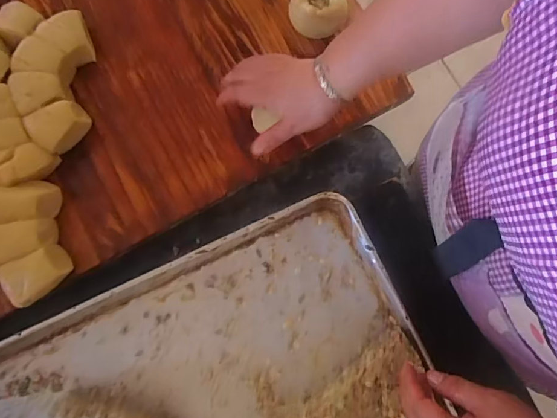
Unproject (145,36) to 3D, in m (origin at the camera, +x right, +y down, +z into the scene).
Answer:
(-0.179, -0.236, 0.560)

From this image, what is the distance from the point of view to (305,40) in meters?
0.555

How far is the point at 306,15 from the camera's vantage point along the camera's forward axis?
0.499 meters

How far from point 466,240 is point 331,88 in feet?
0.655

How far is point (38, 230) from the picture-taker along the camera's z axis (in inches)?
19.46

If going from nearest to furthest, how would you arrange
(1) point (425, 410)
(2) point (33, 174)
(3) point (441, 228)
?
(1) point (425, 410), (3) point (441, 228), (2) point (33, 174)

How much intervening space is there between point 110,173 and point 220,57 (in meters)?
0.207

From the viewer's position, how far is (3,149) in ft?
1.637

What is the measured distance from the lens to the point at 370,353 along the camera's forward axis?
510 millimetres

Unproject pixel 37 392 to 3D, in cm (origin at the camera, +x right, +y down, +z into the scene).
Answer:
(-28.1, 21.5, 54.4)

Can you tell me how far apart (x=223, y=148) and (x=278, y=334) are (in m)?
0.247

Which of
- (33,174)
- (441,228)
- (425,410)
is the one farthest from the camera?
(33,174)

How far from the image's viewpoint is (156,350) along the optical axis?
55.0 centimetres

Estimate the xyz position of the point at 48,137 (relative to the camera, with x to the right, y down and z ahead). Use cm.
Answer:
(-26.6, -8.6, 50.3)

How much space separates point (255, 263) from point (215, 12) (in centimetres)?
34.6

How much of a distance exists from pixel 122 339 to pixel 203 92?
326mm

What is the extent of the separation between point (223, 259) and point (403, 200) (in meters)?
0.259

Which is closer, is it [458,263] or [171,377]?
[458,263]

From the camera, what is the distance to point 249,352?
541mm

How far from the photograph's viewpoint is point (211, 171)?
20.71 inches

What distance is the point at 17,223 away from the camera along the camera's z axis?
0.489m

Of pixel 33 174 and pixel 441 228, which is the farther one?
pixel 33 174
